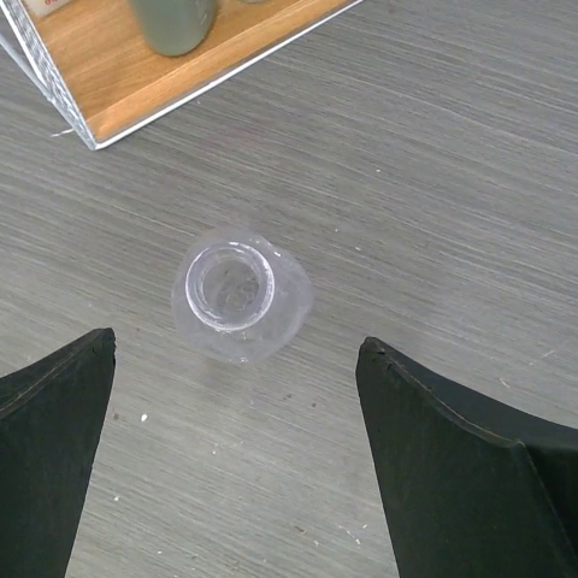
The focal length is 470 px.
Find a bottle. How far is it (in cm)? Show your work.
Position in the image: (174, 24)
Edges: (140, 28), (210, 28)
Size in the image = 210 − 140 = 70 px
Real size ≈ 5.3 cm
Depth = focal length × real size / size in the image = 470 × 5.3 / 70 = 35.6 cm
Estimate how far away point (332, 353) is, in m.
0.350
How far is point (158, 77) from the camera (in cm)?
37.5
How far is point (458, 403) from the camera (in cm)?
9.0
